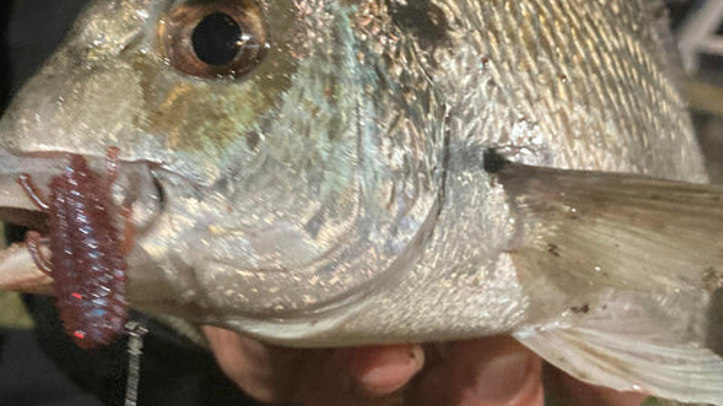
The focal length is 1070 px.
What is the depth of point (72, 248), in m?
0.165
